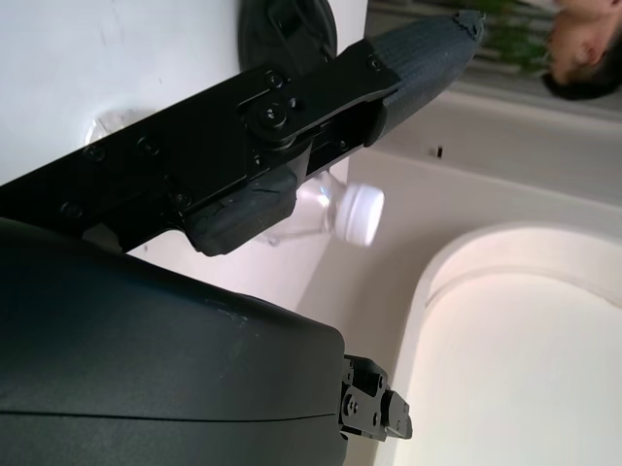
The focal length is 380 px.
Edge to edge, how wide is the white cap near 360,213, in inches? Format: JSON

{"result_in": 0.9}

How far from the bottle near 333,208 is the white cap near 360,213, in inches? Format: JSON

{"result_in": 0.5}

